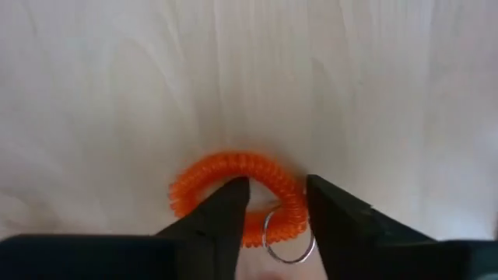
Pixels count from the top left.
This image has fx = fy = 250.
What's the planar correction from the current tool axis to the coil at <227, 164>? Report lengths in cm. Return JSON. Use signs: + is right and down. -> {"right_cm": -1.8, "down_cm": -1.7}
